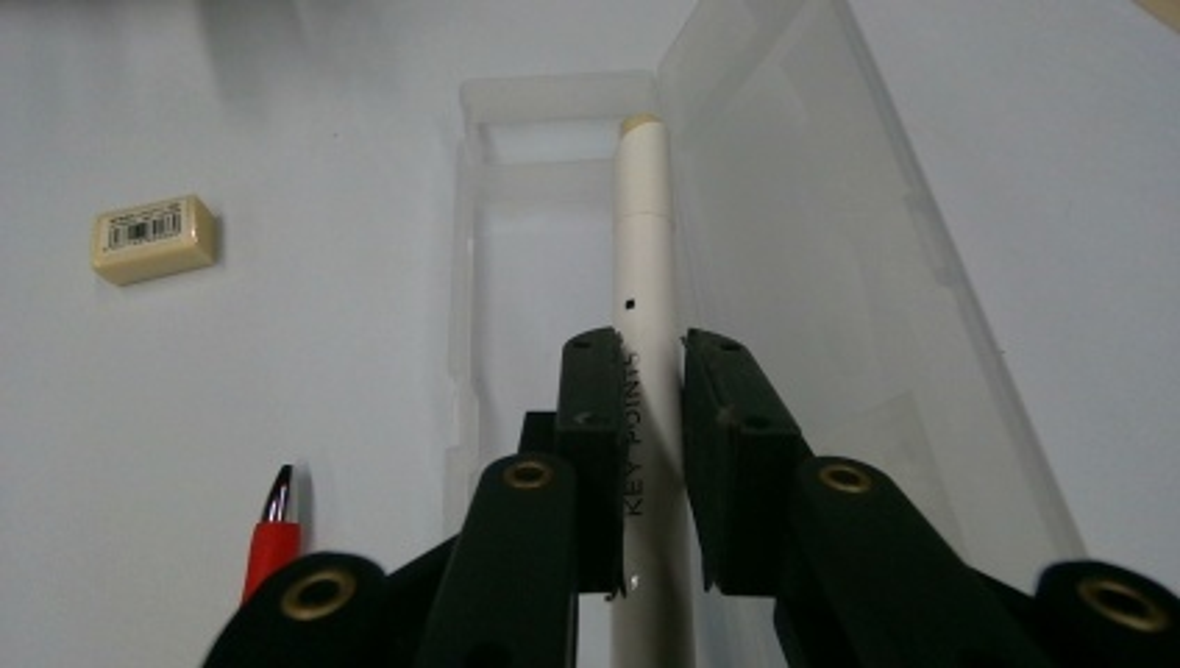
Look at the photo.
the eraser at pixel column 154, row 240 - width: 2.6 centimeters
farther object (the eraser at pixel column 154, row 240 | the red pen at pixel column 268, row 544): The eraser
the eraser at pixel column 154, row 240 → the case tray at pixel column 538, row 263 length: 12.6 centimeters
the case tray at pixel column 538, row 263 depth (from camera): 20.7 centimeters
